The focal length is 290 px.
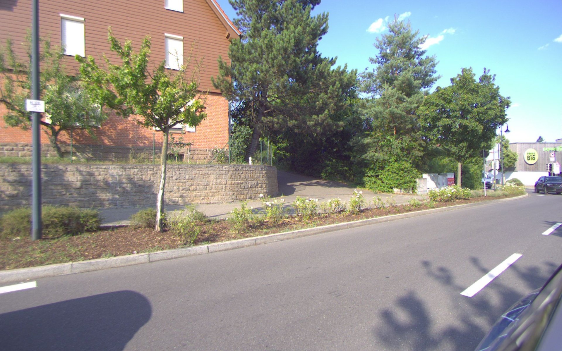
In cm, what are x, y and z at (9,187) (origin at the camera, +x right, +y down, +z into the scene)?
(-890, 51, 965)

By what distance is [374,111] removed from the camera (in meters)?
17.4

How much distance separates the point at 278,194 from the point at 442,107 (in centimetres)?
994

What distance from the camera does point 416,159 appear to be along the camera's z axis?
1958 cm

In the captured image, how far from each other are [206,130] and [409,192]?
13.2 m

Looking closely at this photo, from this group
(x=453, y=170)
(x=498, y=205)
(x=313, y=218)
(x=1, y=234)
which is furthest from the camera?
(x=453, y=170)

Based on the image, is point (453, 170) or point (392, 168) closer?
point (392, 168)

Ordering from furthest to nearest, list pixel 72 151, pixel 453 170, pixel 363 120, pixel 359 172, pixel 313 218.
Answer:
pixel 453 170 → pixel 359 172 → pixel 363 120 → pixel 72 151 → pixel 313 218

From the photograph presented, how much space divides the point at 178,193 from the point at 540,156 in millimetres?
71919

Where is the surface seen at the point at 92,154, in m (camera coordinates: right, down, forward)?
(-8.47, -0.78, 13.35)

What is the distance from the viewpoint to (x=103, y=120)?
44.5 feet

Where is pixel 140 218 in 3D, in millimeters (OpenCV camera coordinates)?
(-3007, 981, 6412)

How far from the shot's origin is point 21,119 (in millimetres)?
10204

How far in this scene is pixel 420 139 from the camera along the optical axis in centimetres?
1817

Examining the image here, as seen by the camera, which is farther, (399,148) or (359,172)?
(359,172)

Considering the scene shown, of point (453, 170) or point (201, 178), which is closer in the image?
point (201, 178)

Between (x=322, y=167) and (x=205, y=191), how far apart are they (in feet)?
51.5

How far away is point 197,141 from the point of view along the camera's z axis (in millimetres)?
15448

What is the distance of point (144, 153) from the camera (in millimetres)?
14248

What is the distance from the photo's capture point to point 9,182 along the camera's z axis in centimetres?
967

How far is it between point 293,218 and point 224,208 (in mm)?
3262

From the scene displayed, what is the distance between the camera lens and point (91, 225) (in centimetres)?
601

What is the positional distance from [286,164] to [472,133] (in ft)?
70.3
